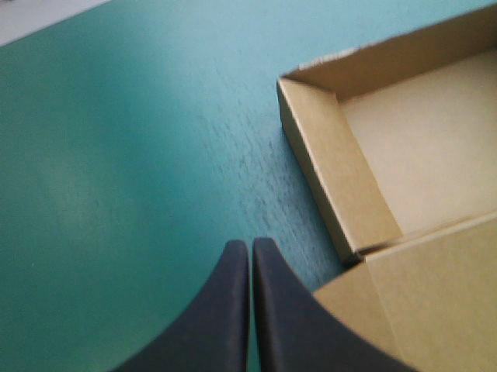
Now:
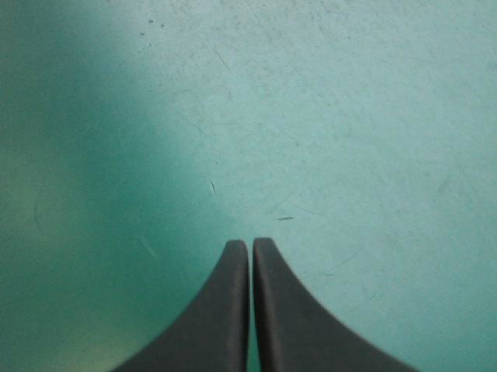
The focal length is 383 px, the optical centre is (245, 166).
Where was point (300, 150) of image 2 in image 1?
out of view
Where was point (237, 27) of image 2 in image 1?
hidden
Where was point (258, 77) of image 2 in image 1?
hidden
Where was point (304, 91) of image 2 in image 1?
hidden
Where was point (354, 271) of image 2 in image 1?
out of view
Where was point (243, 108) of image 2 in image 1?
hidden
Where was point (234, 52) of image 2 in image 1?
hidden
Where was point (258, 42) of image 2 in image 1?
hidden
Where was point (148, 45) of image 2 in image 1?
hidden
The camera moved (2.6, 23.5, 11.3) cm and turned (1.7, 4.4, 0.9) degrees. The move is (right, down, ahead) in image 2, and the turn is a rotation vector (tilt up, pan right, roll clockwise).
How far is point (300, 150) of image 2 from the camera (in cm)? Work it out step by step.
Match in image 1: out of view, so can't triangulate
Depth by eye: about 25.3 cm
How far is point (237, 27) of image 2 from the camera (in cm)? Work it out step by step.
Match in image 1: hidden, so can't triangulate
Depth by eye: about 29.2 cm
